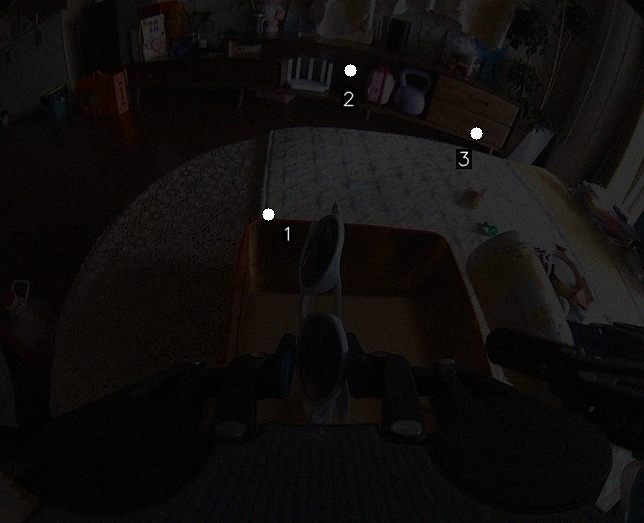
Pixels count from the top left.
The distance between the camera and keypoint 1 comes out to thirty-four centimetres.
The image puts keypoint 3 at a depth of one hundred forty-one centimetres.
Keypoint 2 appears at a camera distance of one hundred fifty-eight centimetres.
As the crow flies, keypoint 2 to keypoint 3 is eighty-six centimetres.
